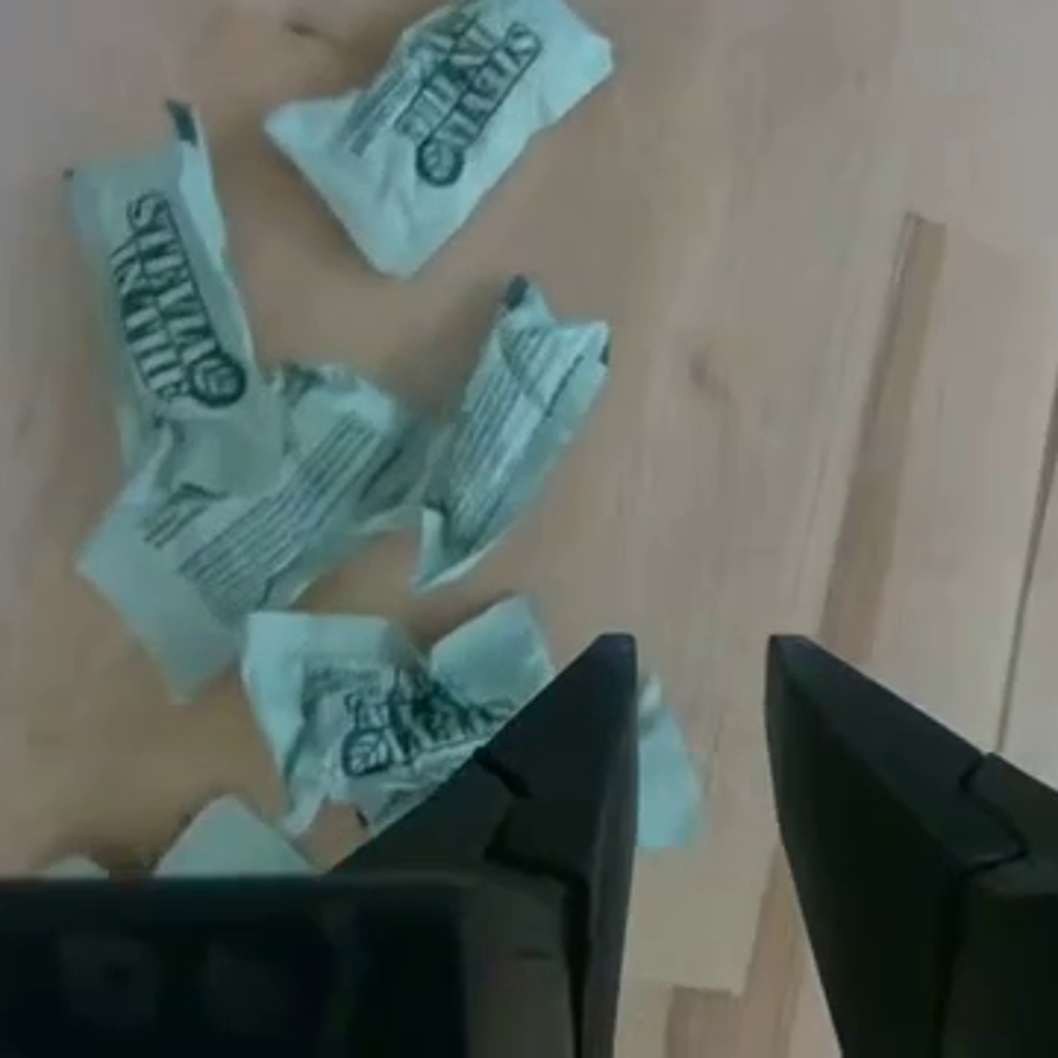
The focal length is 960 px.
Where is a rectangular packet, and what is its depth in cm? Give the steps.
Position in the image: (198, 407)
Edge pixels: (125, 158), (217, 490)
Size in the image = √((217 - 125)² + (490 - 158)²) = 345 px
True size ≈ 5.3 cm
Depth = focal length · true size / size in the image = 960 · 5.3 / 345 = 14.7 cm
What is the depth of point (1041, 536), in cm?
19.9
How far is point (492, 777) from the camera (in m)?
0.072
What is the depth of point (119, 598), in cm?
14.5
